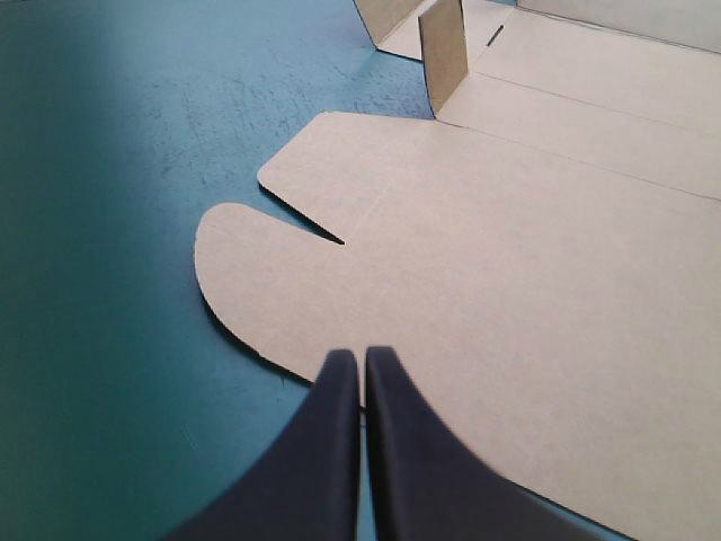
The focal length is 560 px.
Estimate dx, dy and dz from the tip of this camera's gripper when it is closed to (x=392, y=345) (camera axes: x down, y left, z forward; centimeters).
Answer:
(3.0, -2.0, 21.0)

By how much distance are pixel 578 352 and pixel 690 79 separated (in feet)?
1.26

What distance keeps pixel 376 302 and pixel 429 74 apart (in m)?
0.23

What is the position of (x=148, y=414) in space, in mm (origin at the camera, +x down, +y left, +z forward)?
(91, 110, 296)

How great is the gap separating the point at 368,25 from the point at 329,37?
1.89 inches

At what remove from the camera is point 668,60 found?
593 mm

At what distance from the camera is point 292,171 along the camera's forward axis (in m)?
0.45

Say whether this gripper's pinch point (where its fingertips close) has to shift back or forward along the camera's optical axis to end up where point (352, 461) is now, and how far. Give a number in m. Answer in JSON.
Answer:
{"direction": "back", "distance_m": 0.037}

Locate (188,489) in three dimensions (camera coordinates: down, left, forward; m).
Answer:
(0.119, 0.080, 0.270)

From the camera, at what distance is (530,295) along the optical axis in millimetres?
361

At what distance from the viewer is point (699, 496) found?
275mm

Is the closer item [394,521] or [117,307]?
[394,521]

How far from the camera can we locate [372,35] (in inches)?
23.28

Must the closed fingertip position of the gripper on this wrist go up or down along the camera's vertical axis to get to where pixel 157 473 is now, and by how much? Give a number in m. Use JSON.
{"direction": "down", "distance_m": 0.082}

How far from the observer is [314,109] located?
510 millimetres

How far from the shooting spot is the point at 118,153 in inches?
17.87

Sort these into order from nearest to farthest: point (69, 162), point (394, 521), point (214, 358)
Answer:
point (394, 521)
point (214, 358)
point (69, 162)

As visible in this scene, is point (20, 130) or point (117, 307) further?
point (20, 130)

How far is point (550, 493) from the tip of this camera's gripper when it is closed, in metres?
0.20

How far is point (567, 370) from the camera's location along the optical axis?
1.061ft

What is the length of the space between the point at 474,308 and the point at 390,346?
63 millimetres

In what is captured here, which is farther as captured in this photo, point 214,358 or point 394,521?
point 214,358

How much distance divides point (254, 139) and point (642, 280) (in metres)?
0.32

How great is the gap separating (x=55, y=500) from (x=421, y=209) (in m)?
0.28

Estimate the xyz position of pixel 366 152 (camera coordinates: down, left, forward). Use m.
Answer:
(-0.076, -0.009, 0.466)

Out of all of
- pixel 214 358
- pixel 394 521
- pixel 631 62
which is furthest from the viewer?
pixel 631 62

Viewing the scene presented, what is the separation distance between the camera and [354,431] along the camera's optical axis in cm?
9.1
